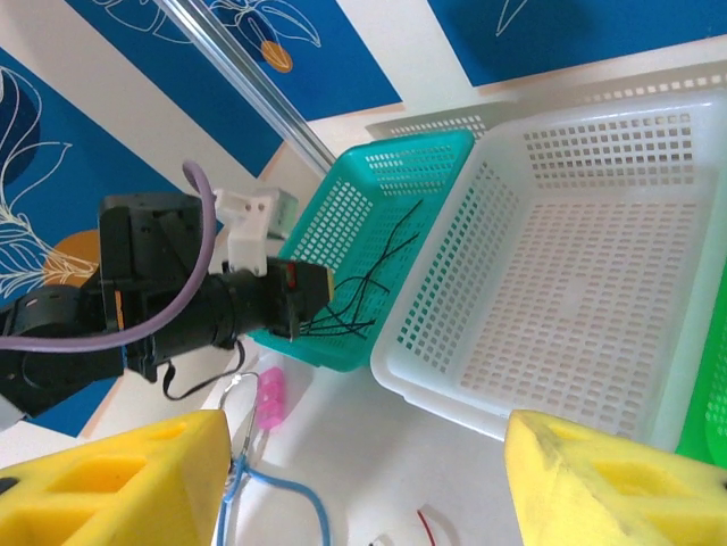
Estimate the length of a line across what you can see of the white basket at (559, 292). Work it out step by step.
Real size ≈ 26.6 cm
Opposite edges: (436, 221), (716, 292)
Apparent size = √((716 - 436)² + (292 - 221)²) = 289 px
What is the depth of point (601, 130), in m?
0.466
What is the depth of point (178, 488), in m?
0.071
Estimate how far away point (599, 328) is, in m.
0.435
